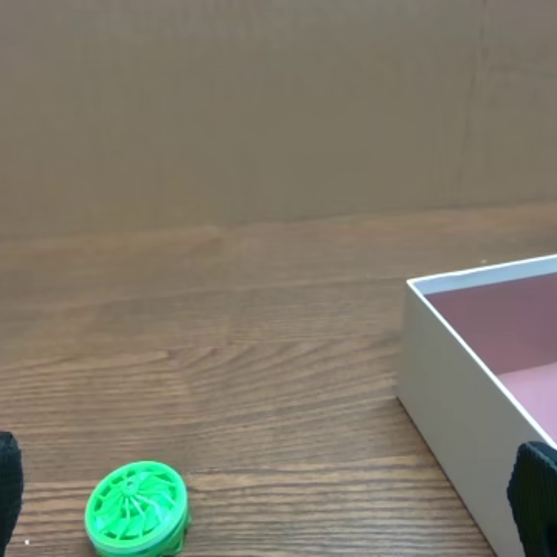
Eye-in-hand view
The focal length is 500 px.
Robot, how far forward along the gripper's pointing direction is the green disc from your fingertips?
A: 6.4 cm
B: 2.3 cm
C: 10.5 cm
D: 3.9 cm
=> C
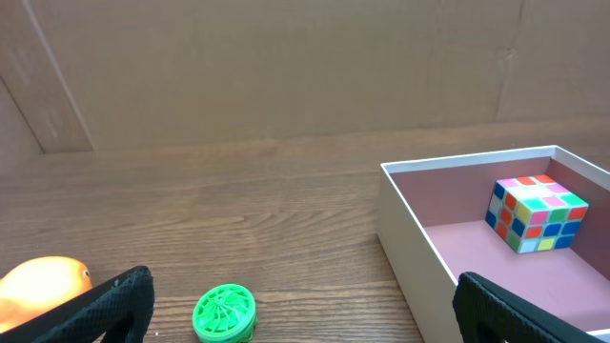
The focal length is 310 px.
Robot, how far forward along the gripper's pointing direction is the cube from your fingertips?
A: 29.4 cm
B: 17.0 cm
=> B
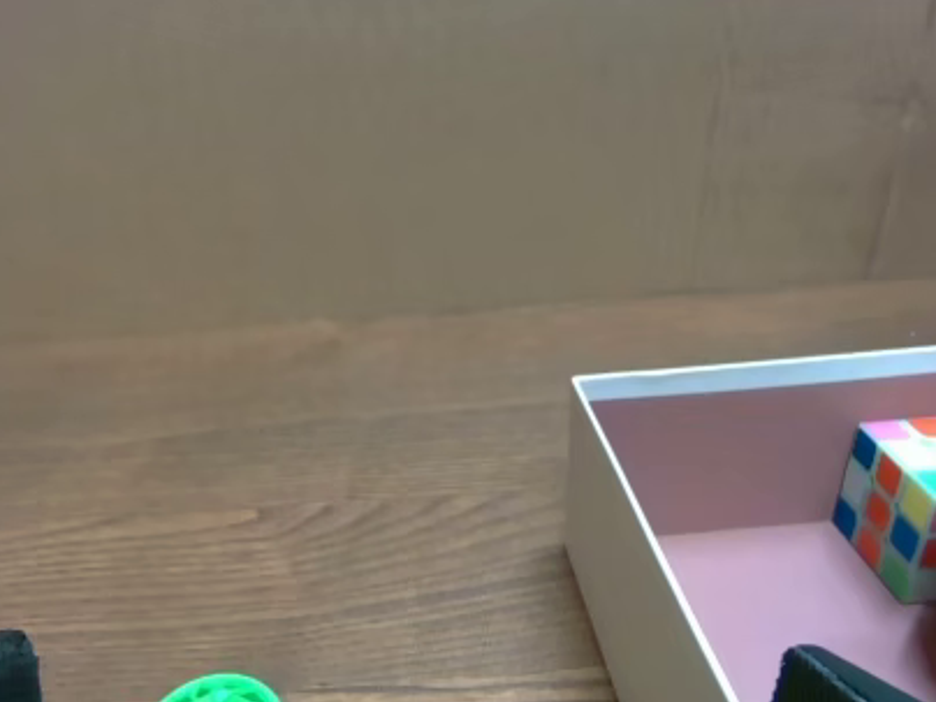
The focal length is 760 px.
Robot, how far forward along the gripper's pointing direction is the cube from your fingertips?
A: 4.2 cm
B: 19.5 cm
C: 42.0 cm
D: 9.1 cm
=> B
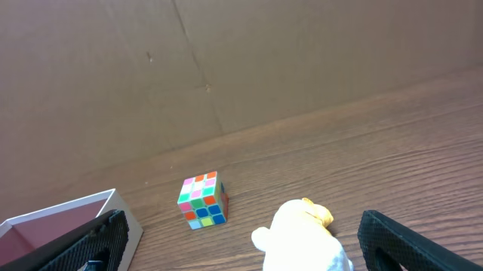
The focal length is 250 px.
Robot, how far forward along the gripper's pointing direction is the multicoloured puzzle cube from your fingertips?
A: 43.2 cm
B: 20.0 cm
C: 9.3 cm
=> B
